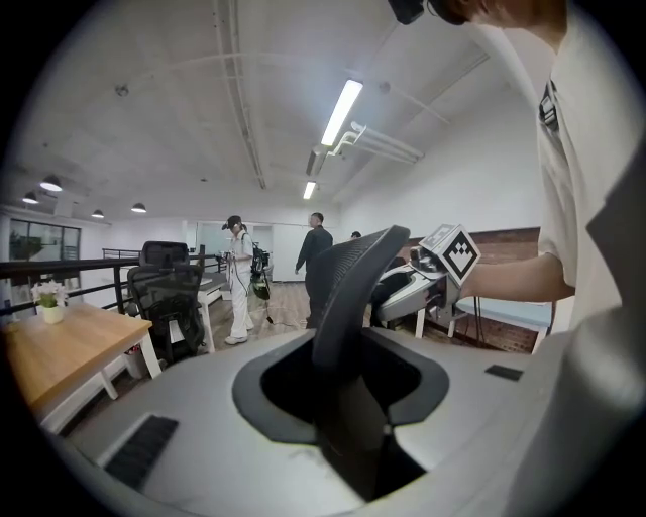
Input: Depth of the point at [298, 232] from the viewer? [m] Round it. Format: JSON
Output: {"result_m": 5.03}
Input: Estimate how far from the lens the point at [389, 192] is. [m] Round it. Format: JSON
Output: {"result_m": 2.85}
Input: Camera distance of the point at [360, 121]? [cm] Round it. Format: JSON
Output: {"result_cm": 191}
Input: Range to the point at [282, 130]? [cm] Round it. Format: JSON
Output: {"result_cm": 226}
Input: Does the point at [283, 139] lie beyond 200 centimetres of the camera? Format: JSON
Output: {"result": true}
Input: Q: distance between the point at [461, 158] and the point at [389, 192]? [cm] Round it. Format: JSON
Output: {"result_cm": 159}
